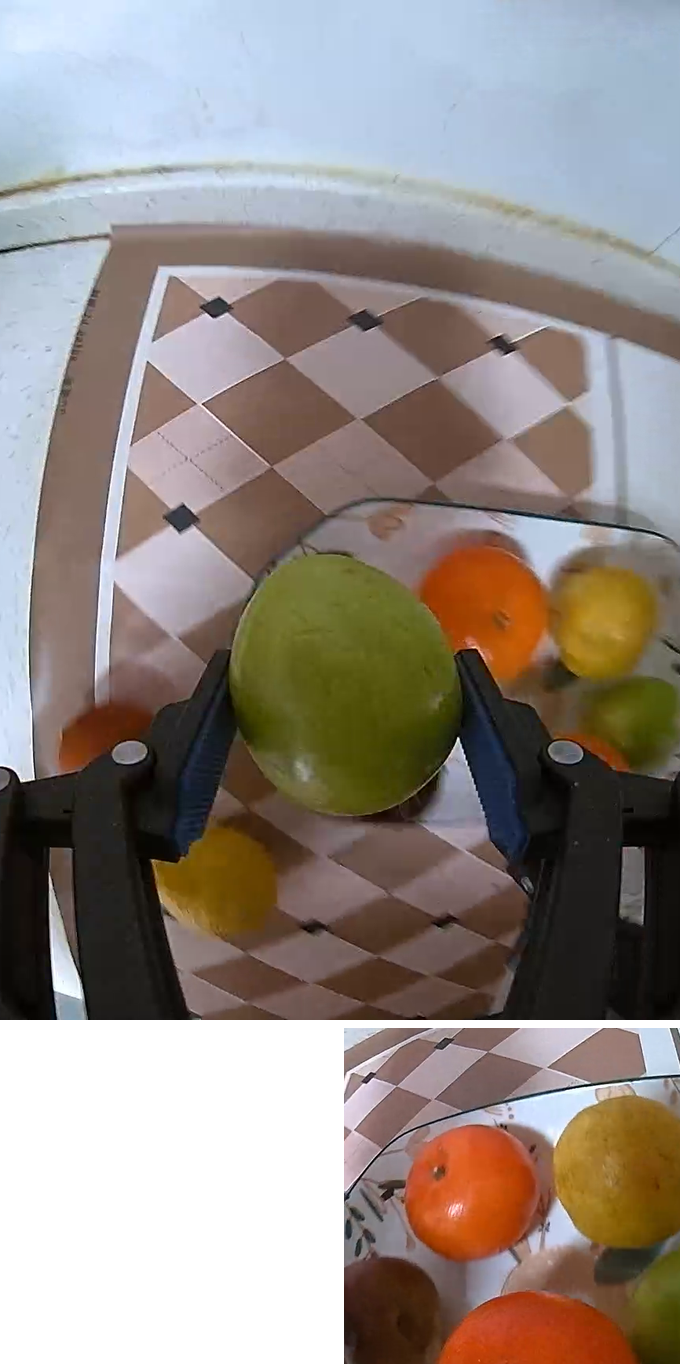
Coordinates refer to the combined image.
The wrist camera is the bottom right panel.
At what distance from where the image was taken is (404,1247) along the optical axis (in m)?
0.20

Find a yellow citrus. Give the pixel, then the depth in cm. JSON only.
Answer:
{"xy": [629, 1173], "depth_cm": 11.3}

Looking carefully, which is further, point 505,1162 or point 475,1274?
point 475,1274

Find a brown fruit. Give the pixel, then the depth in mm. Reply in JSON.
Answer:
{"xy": [378, 1323], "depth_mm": 129}

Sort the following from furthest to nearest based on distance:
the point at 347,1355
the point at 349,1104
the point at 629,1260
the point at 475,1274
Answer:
1. the point at 349,1104
2. the point at 475,1274
3. the point at 629,1260
4. the point at 347,1355

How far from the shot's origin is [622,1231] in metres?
0.12

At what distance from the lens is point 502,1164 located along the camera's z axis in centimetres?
14.3

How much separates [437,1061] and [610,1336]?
0.24 m

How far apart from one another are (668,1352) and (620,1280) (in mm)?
56

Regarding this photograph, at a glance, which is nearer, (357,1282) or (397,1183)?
(357,1282)

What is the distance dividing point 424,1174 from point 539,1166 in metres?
0.06

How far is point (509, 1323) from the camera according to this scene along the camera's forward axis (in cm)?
8.8

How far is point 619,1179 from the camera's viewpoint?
11.4 cm

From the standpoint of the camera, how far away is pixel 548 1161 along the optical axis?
17.8 centimetres

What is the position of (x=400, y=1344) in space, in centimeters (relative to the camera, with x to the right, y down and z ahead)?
(-4.6, 5.7, 13.2)

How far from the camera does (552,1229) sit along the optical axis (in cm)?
16.8

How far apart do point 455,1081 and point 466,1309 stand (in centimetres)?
15.9

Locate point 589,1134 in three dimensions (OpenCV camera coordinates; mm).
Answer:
(25, -21, 120)

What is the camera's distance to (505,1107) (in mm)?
182
